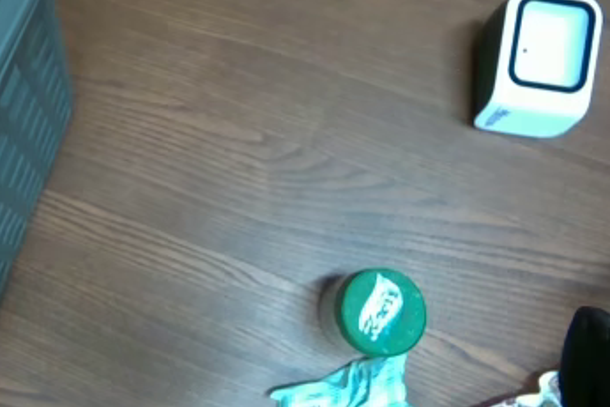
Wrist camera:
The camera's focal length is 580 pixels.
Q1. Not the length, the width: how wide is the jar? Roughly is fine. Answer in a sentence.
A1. Measured across, the jar comes to 6 cm.

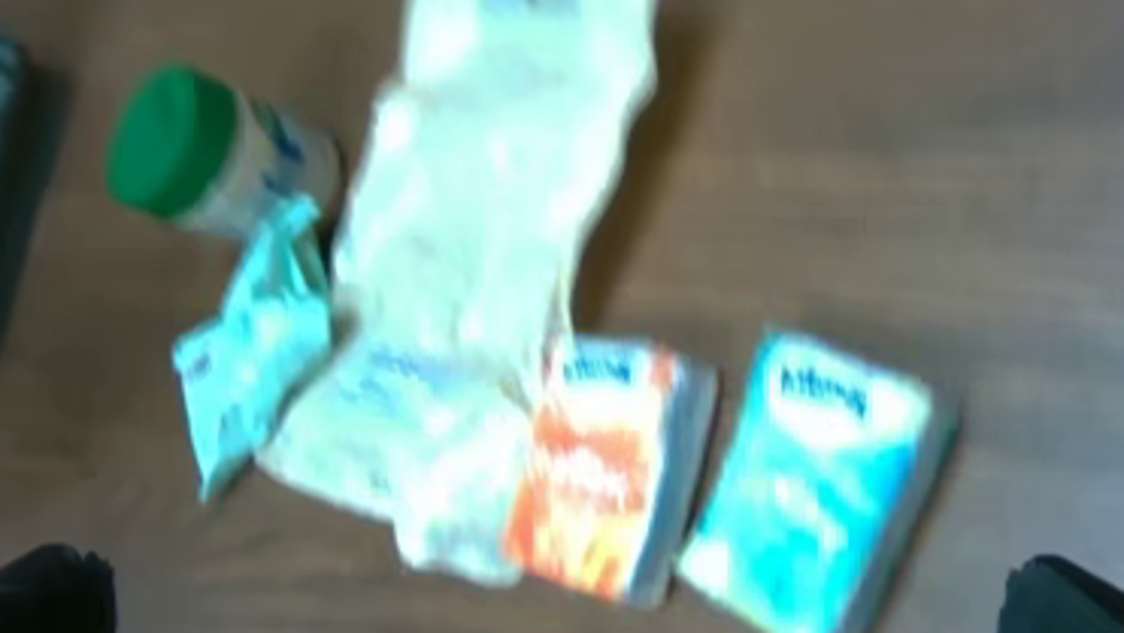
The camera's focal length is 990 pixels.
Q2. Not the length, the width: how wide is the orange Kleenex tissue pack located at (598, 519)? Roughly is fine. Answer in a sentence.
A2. Measured across, the orange Kleenex tissue pack located at (598, 519) comes to 5 cm.

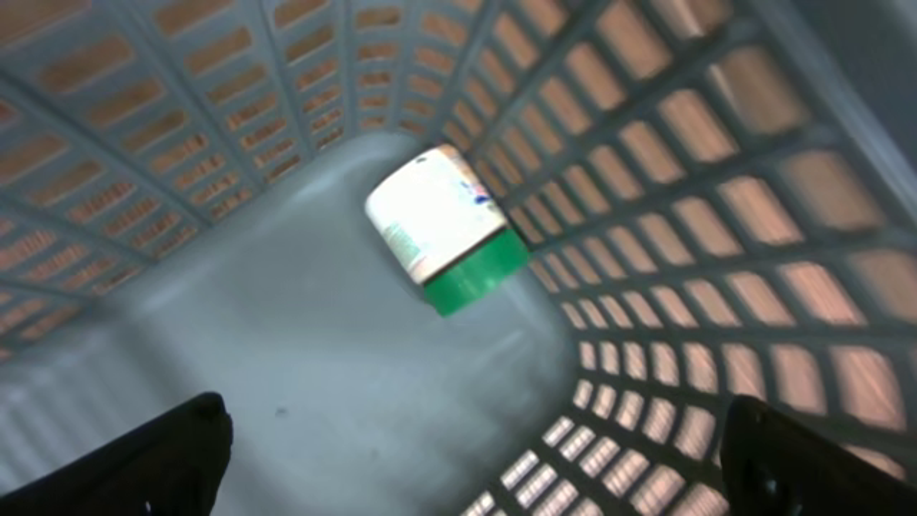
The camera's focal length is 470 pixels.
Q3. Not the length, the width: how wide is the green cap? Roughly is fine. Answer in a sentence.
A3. Measured across, the green cap comes to 2 cm.

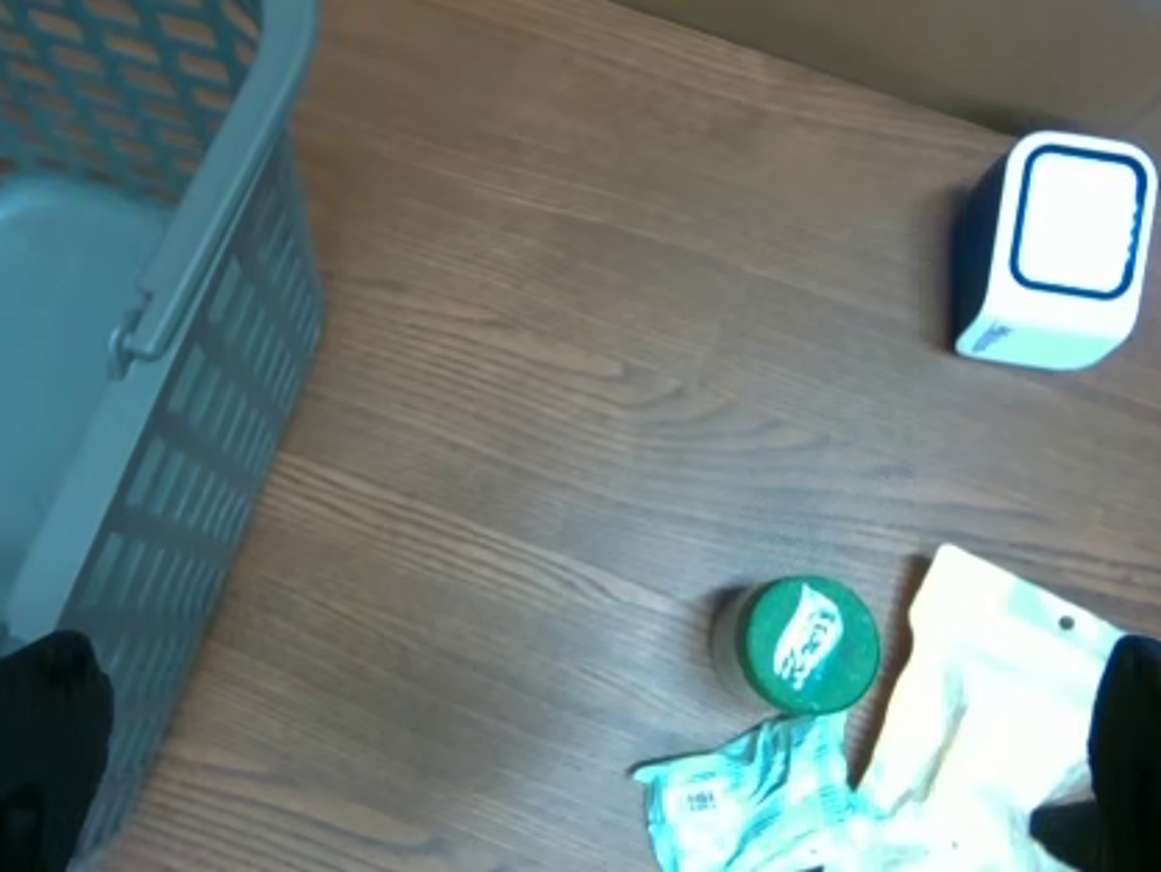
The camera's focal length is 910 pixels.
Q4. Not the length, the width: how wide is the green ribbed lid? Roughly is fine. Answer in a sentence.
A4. Measured across, the green ribbed lid comes to 7 cm.

